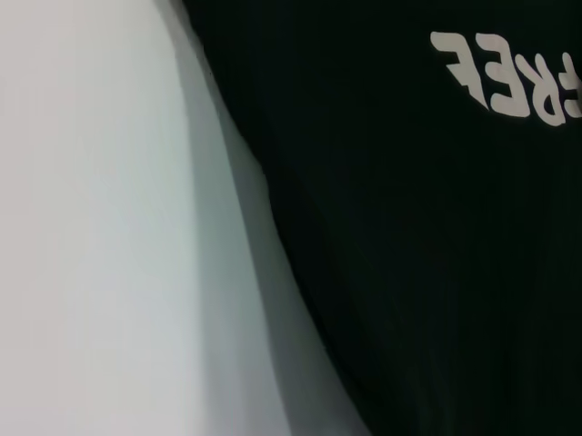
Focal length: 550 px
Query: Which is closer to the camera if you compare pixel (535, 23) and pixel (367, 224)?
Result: pixel (367, 224)
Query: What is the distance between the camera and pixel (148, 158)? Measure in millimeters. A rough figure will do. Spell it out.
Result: two hundred one millimetres
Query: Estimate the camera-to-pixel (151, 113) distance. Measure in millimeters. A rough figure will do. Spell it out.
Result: two hundred nine millimetres
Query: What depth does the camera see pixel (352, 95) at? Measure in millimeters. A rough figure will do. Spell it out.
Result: two hundred thirty-three millimetres
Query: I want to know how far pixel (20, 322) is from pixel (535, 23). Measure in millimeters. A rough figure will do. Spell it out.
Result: three hundred twenty-six millimetres
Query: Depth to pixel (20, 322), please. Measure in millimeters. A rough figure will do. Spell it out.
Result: one hundred sixty-four millimetres
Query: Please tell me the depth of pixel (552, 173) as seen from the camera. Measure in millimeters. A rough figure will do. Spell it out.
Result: two hundred ninety-one millimetres
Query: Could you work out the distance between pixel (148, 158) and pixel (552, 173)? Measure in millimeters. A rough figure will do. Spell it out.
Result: two hundred eight millimetres
